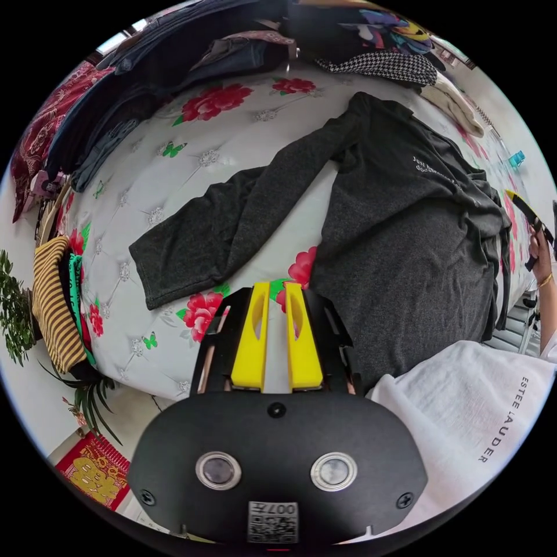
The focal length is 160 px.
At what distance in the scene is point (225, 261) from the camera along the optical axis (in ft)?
0.723

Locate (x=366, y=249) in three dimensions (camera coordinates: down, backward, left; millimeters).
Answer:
(-48, -217, -126)

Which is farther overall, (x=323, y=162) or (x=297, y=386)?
(x=323, y=162)

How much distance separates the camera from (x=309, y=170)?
192 mm

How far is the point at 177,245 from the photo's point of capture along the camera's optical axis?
9.03 inches

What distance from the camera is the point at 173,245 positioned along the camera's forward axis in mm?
229

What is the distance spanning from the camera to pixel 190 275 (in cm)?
23.1

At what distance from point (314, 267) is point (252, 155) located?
208 mm

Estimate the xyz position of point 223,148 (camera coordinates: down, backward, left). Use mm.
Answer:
(-233, -217, 101)

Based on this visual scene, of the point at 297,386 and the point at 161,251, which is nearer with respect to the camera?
the point at 297,386

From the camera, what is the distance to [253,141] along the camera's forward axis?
0.215 m

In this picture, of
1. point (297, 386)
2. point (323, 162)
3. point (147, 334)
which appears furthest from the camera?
point (147, 334)

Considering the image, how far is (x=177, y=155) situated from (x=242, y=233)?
0.763 ft

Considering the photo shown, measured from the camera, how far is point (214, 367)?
0.064 m

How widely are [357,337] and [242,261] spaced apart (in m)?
0.207

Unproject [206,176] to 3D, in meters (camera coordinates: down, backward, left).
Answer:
(-0.175, -0.222, 0.123)

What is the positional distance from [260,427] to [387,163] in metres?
0.355

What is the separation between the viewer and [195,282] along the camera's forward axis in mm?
229

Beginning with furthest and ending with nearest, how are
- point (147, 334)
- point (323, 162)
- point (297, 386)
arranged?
point (147, 334), point (323, 162), point (297, 386)

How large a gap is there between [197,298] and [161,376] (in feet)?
0.657

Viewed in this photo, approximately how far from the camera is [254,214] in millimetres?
210

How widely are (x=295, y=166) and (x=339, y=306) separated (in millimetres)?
204

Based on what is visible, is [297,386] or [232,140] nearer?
[297,386]
